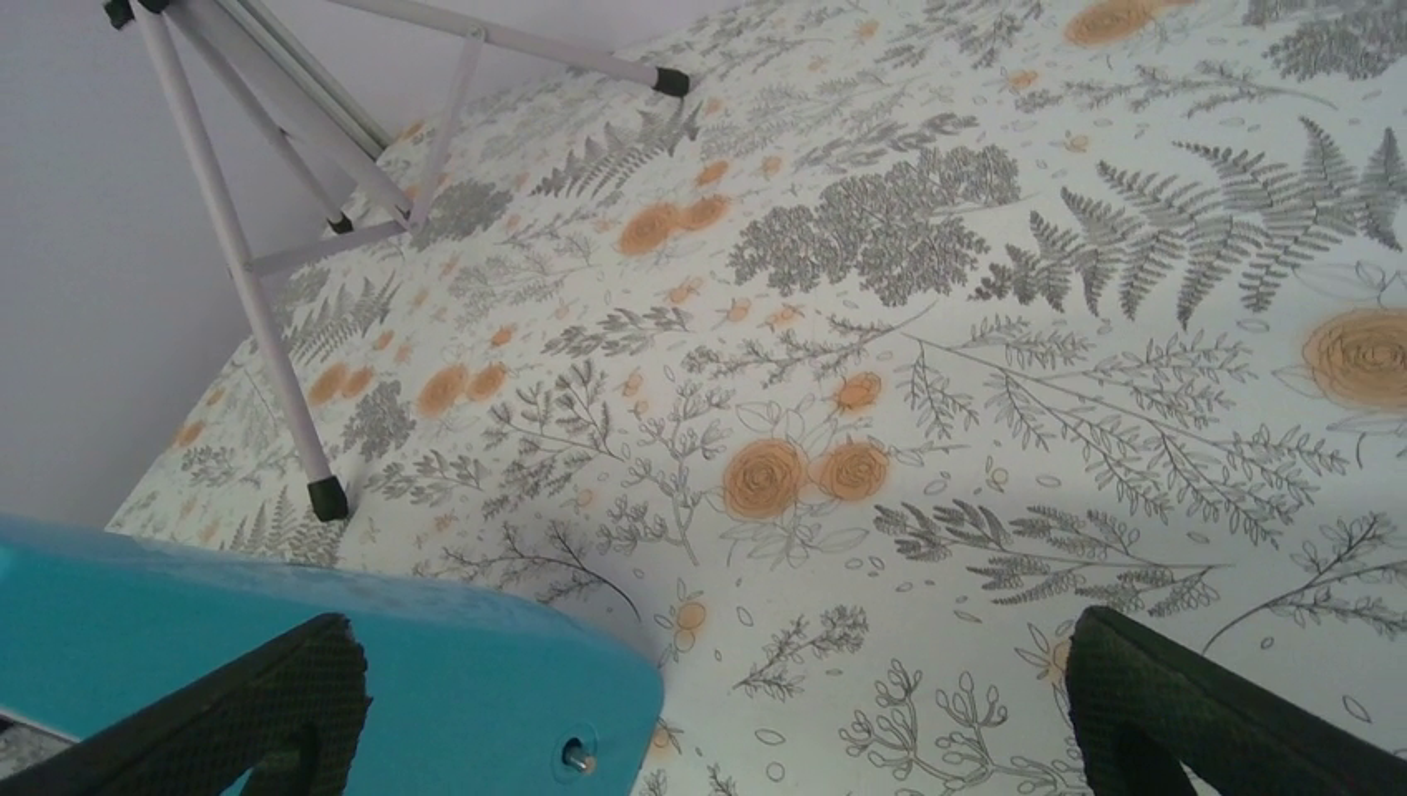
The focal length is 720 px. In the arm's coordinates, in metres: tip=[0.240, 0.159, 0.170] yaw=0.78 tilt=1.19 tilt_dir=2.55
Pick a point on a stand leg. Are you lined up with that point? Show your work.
Stand leg: at (329, 498)
Where the gripper would land if lowered vertically: below the image
Offset right in the image ≈ -0.331 m
Offset up in the image ≈ 0.193 m
Image right, in the arm's axes = (cos(yaw), sin(yaw)) = (cos(0.78), sin(0.78)) = (0.711, 0.703)
Image up, in the arm's axes = (-sin(yaw), cos(yaw)) = (-0.703, 0.711)
Move = offset right × image right + offset up × image up = -0.331 × (0.711, 0.703) + 0.193 × (-0.703, 0.711) = (-0.371, -0.095) m
Target = tip + move = (0.240, 0.159) + (-0.371, -0.095) = (-0.131, 0.064) m
Distance to move = √((-0.371)² + (-0.095)²) = 0.383 m
Lined up (within 0.02 m)? 0.383 ≥ 0.02, so no
